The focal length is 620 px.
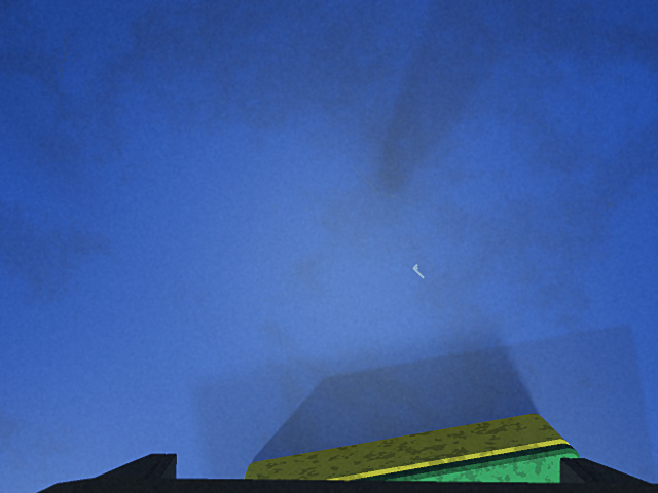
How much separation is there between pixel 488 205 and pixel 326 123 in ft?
0.196

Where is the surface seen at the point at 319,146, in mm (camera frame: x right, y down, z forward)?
(-3, -33, 202)

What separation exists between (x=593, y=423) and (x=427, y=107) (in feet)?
0.390

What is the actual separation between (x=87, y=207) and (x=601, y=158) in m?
0.169

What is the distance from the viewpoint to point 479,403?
20.6 cm

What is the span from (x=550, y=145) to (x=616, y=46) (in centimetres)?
3.8

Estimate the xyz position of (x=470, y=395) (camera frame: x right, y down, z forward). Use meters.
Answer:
(0.047, 0.050, 0.205)

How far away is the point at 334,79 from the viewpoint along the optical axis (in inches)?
7.89

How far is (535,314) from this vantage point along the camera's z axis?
20.4 cm

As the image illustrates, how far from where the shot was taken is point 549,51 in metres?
0.199

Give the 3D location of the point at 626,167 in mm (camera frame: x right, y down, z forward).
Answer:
(97, -26, 201)

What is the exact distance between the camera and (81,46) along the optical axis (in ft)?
0.658

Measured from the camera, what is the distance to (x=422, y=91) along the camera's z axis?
0.200m

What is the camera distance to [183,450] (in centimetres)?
20.7

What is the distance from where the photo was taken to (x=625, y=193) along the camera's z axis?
0.661ft

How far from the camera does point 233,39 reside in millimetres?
200
